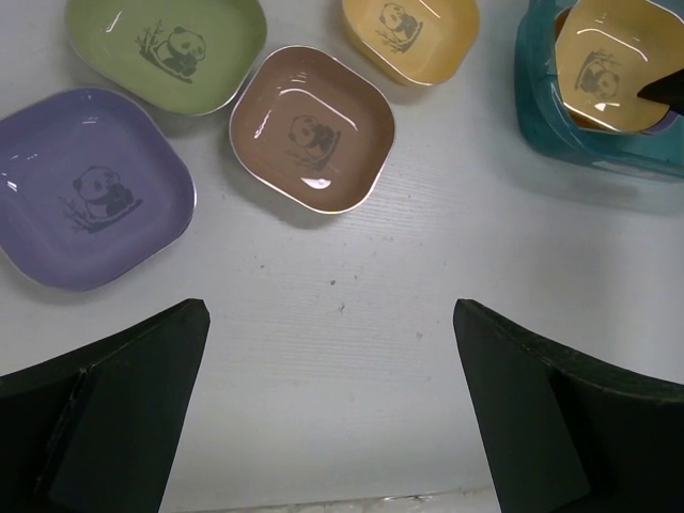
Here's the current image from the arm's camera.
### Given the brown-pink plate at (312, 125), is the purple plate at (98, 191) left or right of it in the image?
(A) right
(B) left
(B)

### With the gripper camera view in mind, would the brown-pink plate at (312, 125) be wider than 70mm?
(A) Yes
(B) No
(A)

